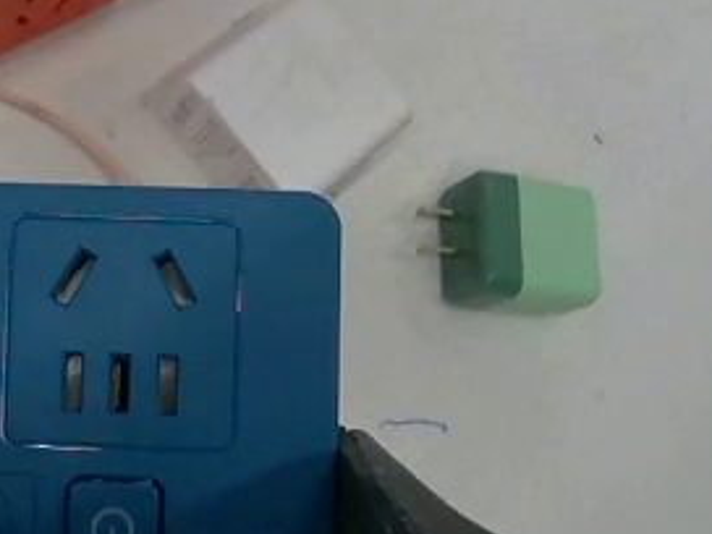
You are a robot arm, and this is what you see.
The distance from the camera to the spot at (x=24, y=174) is twenty-nine centimetres.
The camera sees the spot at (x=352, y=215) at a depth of thirty-four centimetres.
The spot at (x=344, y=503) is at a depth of fourteen centimetres.
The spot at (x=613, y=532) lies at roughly thirty-six centimetres from the camera.
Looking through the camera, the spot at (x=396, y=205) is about thirty-five centimetres away.
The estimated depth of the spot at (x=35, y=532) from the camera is thirteen centimetres.
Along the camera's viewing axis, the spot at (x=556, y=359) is thirty-six centimetres out.
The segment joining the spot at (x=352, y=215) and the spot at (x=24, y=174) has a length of eleven centimetres.
